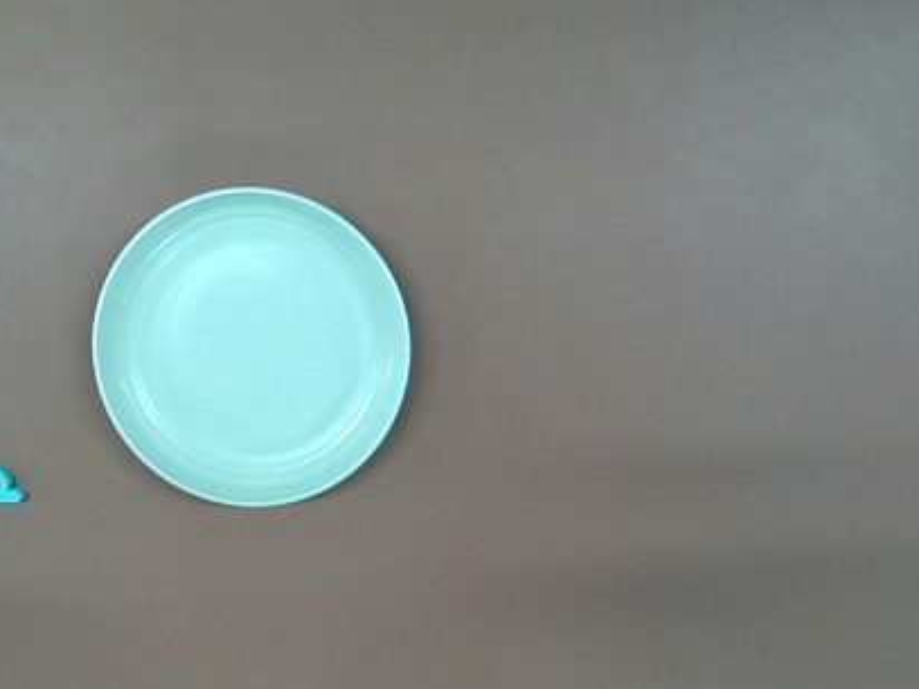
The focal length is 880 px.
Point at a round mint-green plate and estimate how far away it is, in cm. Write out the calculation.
Location: (253, 329)
Endpoints: (251, 188), (251, 505)
Size in pixels = 505 - 188 = 317 px
True size: about 19.8 cm
Distance = focal length * true size / size in pixels = 880 * 19.8 / 317 = 55.0 cm
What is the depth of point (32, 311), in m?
0.563
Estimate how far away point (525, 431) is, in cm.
58.1
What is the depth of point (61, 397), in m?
0.576
